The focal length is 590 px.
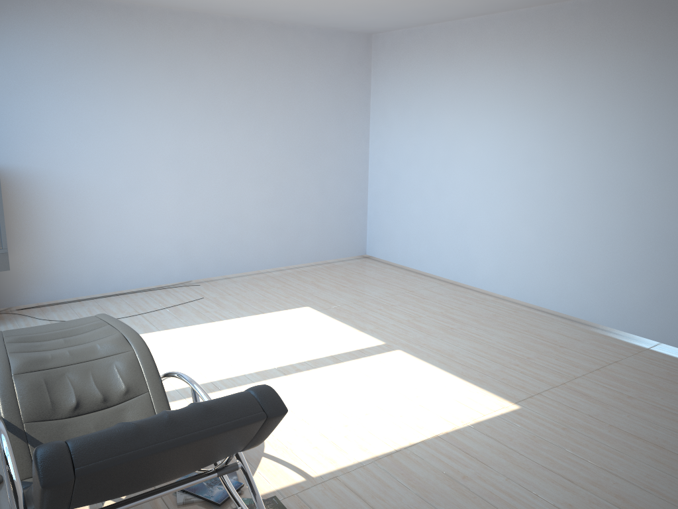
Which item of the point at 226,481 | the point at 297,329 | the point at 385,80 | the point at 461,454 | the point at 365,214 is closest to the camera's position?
the point at 226,481

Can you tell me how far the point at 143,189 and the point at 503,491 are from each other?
4711 mm

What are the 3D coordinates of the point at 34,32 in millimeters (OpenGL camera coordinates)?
(-2776, 2016, -5346)

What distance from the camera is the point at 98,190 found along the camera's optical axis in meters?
5.93

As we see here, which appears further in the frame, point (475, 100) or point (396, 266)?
point (396, 266)

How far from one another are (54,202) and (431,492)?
457 cm

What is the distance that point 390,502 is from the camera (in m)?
2.91

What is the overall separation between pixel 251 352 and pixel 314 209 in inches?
123

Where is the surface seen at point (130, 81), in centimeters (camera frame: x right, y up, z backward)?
(-210, 174, -591)

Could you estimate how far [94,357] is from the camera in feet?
9.65

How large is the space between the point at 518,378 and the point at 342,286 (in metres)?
2.75

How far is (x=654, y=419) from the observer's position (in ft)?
12.4

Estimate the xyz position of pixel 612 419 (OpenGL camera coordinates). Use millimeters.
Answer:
(1758, -1057, -3771)

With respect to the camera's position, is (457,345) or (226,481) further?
(457,345)

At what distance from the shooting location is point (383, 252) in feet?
25.9

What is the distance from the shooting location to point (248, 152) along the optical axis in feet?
22.4

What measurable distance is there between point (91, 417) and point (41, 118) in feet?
12.6

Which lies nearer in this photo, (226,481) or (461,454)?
(226,481)

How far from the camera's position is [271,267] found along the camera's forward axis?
7310 mm

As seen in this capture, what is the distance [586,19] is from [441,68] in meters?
1.77

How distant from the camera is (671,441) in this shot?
3511mm

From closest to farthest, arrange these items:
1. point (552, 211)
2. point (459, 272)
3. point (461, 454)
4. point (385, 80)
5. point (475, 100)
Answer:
1. point (461, 454)
2. point (552, 211)
3. point (475, 100)
4. point (459, 272)
5. point (385, 80)

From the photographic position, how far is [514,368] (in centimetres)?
454
